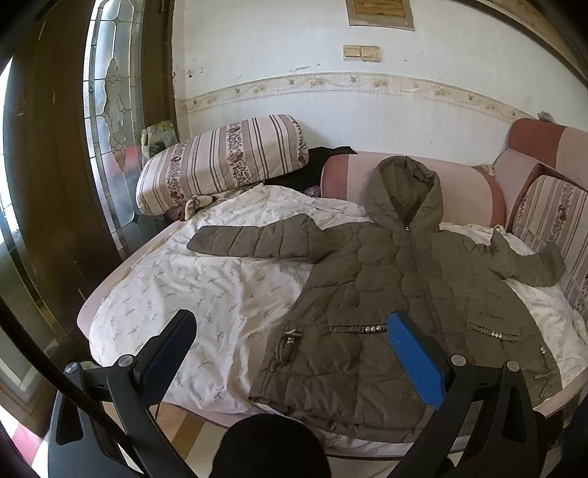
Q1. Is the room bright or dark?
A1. Bright

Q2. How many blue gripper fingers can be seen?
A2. Two

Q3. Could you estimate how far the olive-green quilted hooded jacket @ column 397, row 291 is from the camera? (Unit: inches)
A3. 16.0

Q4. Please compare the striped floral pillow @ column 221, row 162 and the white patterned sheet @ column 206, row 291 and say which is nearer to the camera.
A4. white patterned sheet

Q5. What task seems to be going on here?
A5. A jacket laid out flat on a bed seems about to be folded.

